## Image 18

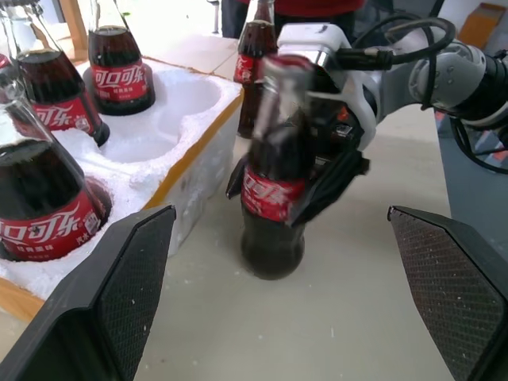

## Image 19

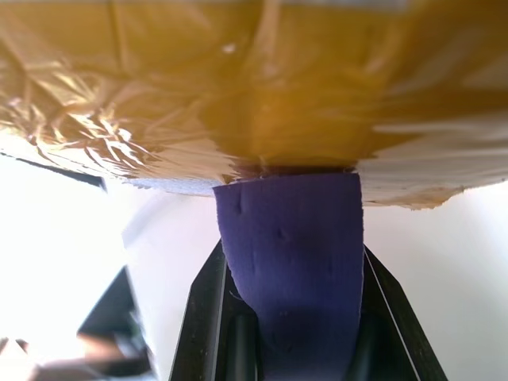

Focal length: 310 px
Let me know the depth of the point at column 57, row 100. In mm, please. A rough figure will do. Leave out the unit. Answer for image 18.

237

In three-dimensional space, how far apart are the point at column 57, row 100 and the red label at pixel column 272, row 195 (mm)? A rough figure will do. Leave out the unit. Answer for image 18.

179

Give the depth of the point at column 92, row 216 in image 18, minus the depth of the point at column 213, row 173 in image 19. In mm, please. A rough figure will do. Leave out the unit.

119

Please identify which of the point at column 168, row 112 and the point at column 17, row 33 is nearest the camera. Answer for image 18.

point at column 17, row 33

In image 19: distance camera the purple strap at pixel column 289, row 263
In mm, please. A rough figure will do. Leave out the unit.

58

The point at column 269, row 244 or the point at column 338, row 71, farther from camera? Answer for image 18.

point at column 269, row 244

